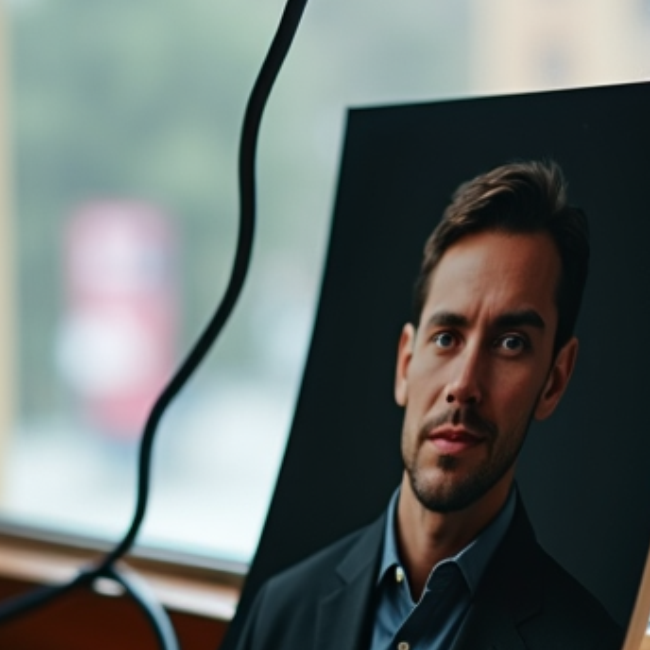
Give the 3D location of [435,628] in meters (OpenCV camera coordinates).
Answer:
(0.04, 0.10, 0.52)

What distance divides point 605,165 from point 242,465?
42.1 inches

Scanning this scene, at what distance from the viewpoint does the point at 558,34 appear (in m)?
1.40

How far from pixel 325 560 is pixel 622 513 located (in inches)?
4.7

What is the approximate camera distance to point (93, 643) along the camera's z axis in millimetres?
723

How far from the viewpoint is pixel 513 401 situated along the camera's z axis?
53 centimetres

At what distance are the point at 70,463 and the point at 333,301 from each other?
3.85 feet

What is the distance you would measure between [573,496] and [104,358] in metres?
2.40

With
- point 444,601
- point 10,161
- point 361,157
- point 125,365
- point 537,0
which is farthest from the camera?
point 125,365

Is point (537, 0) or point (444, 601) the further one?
point (537, 0)

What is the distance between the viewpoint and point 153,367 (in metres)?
2.87

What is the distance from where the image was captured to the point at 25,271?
1.90 meters

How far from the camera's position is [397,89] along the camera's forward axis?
1102 millimetres

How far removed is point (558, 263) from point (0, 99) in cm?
84

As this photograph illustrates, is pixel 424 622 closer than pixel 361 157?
Yes

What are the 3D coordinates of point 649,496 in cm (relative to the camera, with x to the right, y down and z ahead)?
(10, 5, 49)

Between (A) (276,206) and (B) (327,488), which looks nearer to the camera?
(B) (327,488)

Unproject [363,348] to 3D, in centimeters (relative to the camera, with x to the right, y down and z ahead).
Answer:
(1, 1, 59)

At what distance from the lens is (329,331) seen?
23.9 inches

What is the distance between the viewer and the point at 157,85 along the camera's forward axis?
2.18 meters

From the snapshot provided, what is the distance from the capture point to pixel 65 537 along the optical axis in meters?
0.84

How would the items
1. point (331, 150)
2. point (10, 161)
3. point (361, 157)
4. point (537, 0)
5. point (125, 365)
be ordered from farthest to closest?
1. point (125, 365)
2. point (537, 0)
3. point (10, 161)
4. point (331, 150)
5. point (361, 157)

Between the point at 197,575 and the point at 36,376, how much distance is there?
1117mm
